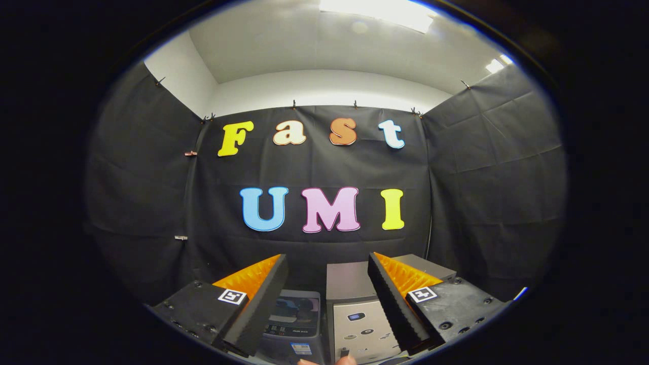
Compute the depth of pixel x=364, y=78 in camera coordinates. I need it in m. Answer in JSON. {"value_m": 1.877}
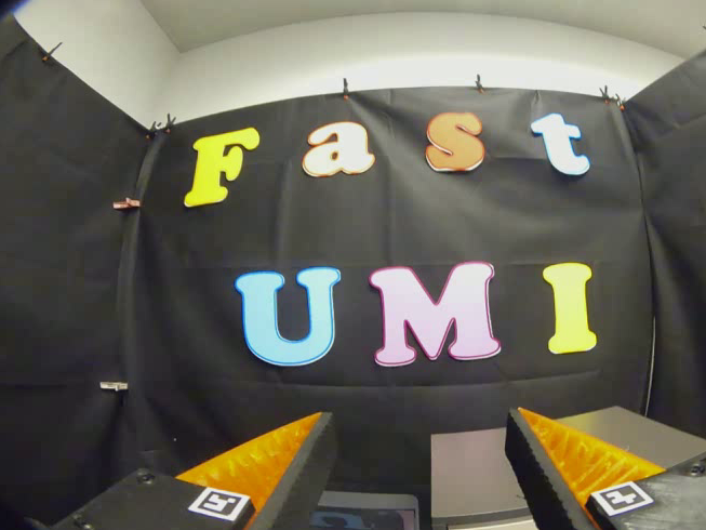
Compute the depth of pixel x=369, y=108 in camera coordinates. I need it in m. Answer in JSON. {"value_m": 1.202}
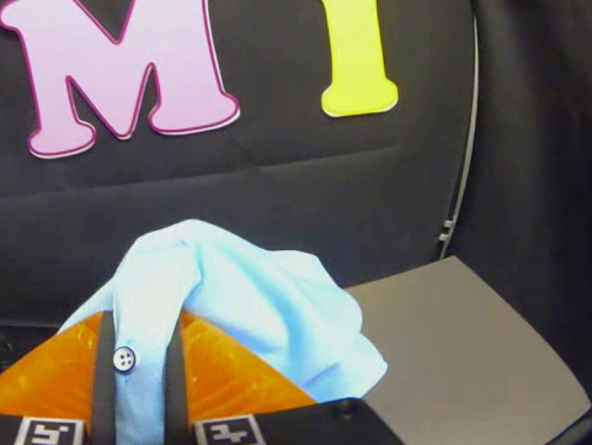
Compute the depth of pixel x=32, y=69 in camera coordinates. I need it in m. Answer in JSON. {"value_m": 0.483}
